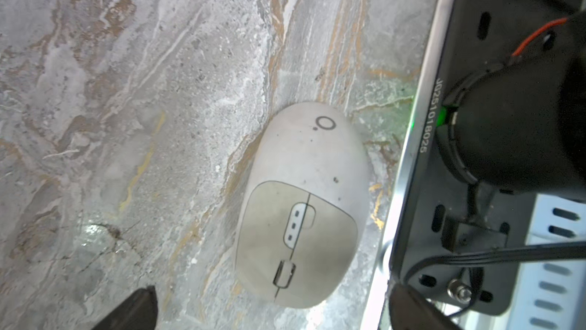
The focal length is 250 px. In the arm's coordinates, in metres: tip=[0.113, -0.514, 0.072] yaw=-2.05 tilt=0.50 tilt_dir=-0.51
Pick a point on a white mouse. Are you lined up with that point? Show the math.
White mouse: pixel (305, 210)
Spot straight below the gripper: (272, 268)
Error right in the image ≈ 0.015 m
Error up in the image ≈ 0.027 m
Image right, in the arm's axes = (cos(yaw), sin(yaw)) = (cos(-2.05), sin(-2.05)) = (-0.461, -0.887)
Image up, in the arm's axes = (-sin(yaw), cos(yaw)) = (0.887, -0.461)
Move = error right * image right + error up * image up = 0.015 * (-0.461, -0.887) + 0.027 * (0.887, -0.461) = (0.017, -0.026) m
Target = tip + move = (0.113, -0.514) + (0.017, -0.026) = (0.130, -0.540) m
Distance to move = sqrt(0.017^2 + (-0.026)^2) = 0.031 m
Lined up (within 0.02 m)? 0.031 >= 0.02, so no
